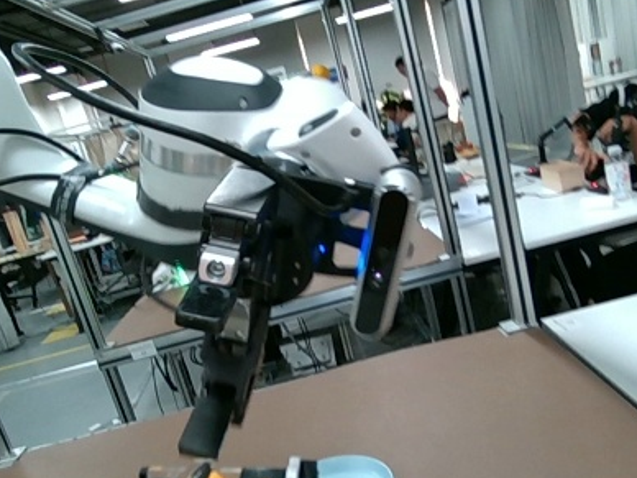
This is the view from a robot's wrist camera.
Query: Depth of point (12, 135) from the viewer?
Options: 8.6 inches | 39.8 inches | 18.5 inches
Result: 18.5 inches
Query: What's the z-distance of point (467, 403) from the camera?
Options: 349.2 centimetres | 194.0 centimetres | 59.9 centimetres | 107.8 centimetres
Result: 107.8 centimetres
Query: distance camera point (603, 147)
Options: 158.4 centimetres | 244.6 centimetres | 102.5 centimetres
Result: 244.6 centimetres
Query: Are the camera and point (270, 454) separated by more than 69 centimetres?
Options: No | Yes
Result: Yes
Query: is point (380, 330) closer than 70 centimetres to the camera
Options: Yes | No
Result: Yes
